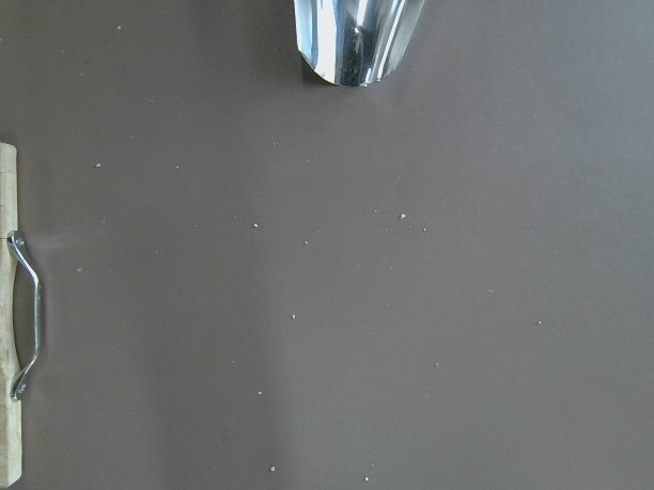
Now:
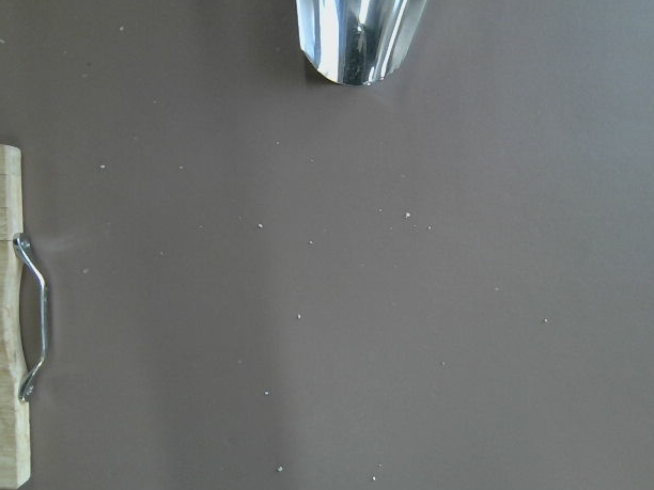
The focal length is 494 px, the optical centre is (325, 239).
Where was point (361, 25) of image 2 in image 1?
[359, 26]
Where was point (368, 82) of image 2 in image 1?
[365, 83]
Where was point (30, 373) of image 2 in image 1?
[22, 371]
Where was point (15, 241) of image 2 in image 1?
[9, 239]
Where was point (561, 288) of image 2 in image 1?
[555, 291]
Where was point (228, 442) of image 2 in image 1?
[221, 442]
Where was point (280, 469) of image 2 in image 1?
[273, 469]
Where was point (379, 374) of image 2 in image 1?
[373, 375]
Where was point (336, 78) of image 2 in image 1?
[332, 79]
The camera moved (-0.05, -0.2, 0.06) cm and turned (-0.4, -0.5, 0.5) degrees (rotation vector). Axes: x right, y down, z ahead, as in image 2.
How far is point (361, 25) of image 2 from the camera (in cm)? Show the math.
Match in image 1: (359, 26)
Lens distortion: small
Corrected for the turn = (359, 26) rotated by (0.4, 0.5, -0.5) degrees = (362, 21)
Shift in y = 21 − 25 = -4 px, too small to triangulate
Depth by eye ≈ 31.6 cm
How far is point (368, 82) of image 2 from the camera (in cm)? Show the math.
Match in image 1: (365, 83)
Lens distortion: small
Corrected for the turn = (365, 83) rotated by (0.4, 0.5, -0.5) degrees = (368, 79)
Shift in y = 79 − 82 = -3 px, too small to triangulate
Depth by eye ≈ 33.6 cm
